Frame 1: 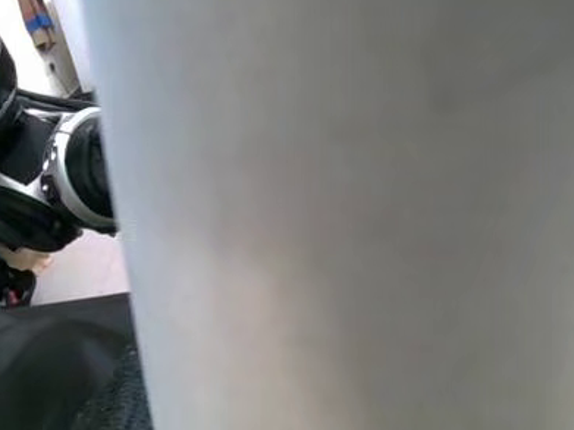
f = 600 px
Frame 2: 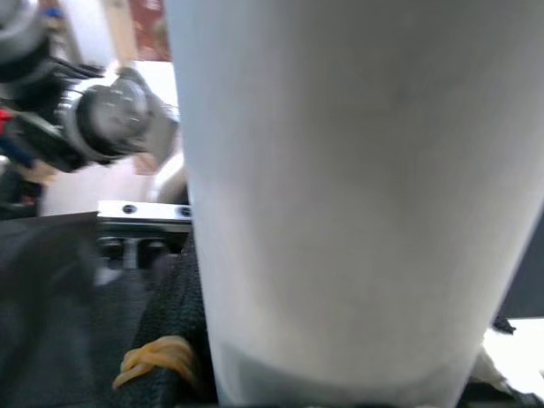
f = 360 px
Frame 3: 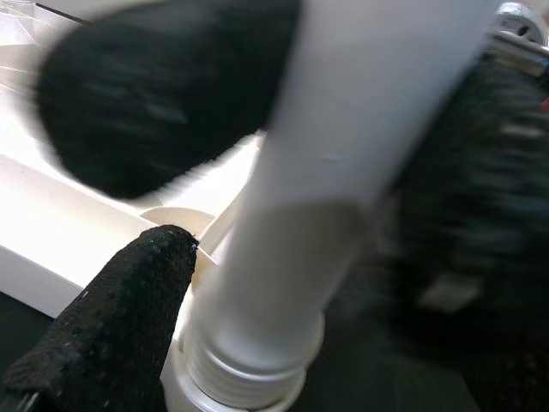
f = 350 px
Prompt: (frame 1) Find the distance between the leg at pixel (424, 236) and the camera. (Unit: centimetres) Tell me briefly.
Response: Maybe 4.3 cm.

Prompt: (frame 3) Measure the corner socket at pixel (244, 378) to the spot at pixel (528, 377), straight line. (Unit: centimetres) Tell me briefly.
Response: Estimated: 9.0 cm.

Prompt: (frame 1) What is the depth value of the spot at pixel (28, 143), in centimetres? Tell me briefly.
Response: Roughly 33.5 cm from the viewpoint.

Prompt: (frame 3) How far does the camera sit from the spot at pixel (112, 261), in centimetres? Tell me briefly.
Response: About 7.5 cm.

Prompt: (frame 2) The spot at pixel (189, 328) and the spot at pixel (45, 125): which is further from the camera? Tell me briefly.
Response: I think the spot at pixel (45, 125).

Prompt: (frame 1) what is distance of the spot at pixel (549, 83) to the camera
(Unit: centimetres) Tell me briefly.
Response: Roughly 3.9 cm.

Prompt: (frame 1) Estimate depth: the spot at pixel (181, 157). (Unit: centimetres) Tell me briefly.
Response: Looks like 4.7 cm.

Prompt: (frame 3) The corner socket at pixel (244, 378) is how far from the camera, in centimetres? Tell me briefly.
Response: I'd estimate 12.5 cm.

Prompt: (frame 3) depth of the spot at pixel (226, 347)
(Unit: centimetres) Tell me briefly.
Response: Somewhere near 12.0 cm.

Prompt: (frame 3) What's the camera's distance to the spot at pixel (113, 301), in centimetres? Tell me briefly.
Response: Somewhere near 6.2 cm.

